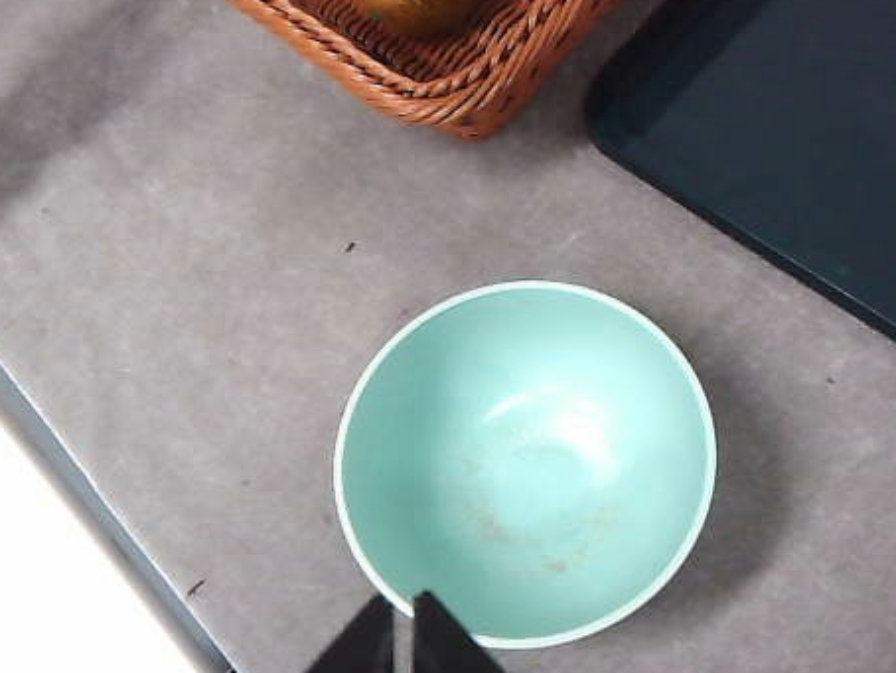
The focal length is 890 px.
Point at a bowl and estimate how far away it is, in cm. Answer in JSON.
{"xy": [525, 447], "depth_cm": 33.1}
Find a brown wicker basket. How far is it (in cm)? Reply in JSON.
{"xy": [464, 85], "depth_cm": 32.4}
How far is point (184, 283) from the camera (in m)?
0.407
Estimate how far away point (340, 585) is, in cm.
33.9
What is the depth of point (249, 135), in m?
0.425
